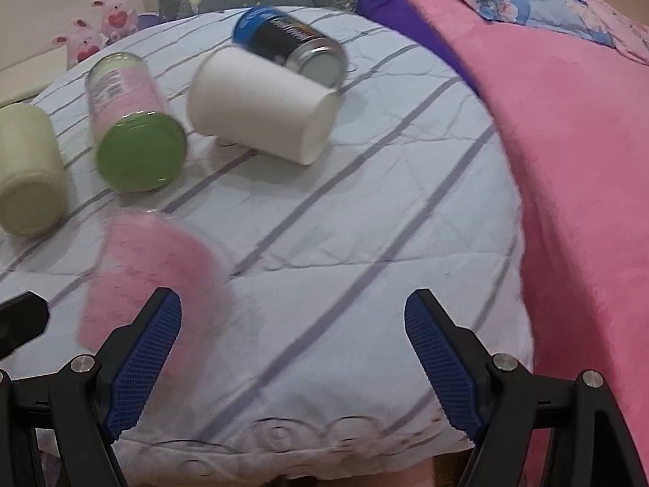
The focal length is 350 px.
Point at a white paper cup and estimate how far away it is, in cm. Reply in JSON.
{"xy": [248, 101], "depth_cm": 20.9}
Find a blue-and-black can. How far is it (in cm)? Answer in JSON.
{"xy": [268, 32], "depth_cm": 26.6}
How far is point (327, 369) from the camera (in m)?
0.151
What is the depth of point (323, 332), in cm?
16.2
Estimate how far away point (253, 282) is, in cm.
18.6
